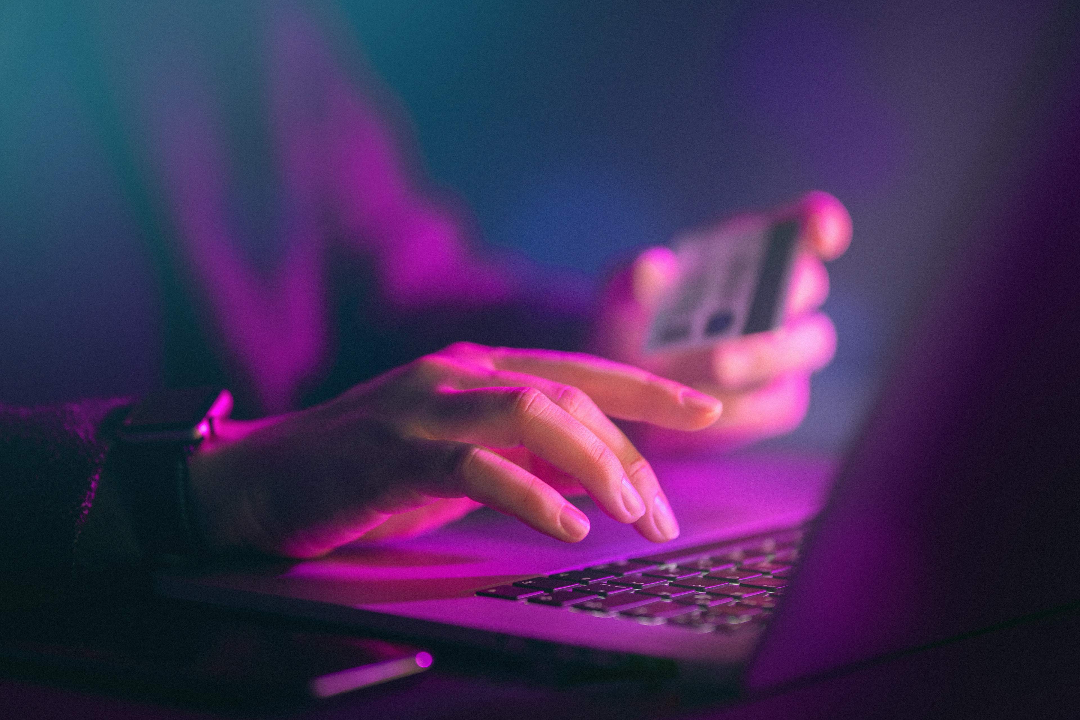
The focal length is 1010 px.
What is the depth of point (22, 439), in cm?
26.7
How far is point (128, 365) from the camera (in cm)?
42.1
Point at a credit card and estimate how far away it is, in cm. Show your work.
Pixel: (726, 285)
Endpoints: (646, 349), (798, 228)
Apparent size = sqrt((798 - 646)^2 + (349 - 228)^2) = 194 px
Physical size ≈ 7.6 cm
Distance from the camera = focal length * physical size / apparent size = 1010 * 7.6 / 194 = 39.6 cm
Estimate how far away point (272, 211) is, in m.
0.501
